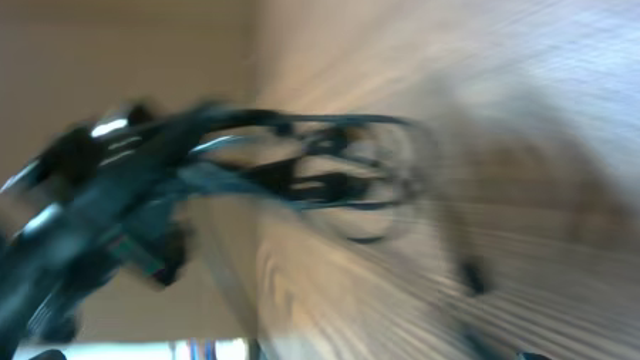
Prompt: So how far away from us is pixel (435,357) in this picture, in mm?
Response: 290

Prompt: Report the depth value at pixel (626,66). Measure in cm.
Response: 16.8

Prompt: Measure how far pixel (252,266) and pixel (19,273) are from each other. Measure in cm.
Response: 73.3

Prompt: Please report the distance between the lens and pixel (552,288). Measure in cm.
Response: 19.9

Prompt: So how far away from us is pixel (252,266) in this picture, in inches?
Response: 38.3

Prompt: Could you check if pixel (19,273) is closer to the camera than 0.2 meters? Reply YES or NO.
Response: NO

